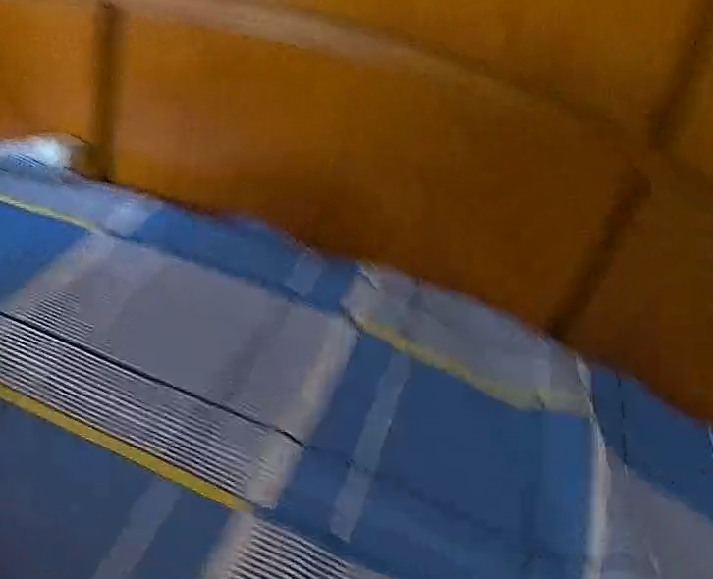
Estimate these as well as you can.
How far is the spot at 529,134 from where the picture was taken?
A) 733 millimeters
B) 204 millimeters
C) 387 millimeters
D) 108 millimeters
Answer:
C) 387 millimeters
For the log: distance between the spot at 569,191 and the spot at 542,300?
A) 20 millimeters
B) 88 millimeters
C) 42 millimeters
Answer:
B) 88 millimeters
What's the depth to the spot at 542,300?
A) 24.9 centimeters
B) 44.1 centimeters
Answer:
B) 44.1 centimeters
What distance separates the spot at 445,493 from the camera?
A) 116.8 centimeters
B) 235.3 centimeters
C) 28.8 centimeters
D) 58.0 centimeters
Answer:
C) 28.8 centimeters
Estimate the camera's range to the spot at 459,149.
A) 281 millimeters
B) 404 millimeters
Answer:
B) 404 millimeters
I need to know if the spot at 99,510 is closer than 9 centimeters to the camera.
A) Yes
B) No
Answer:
B) No
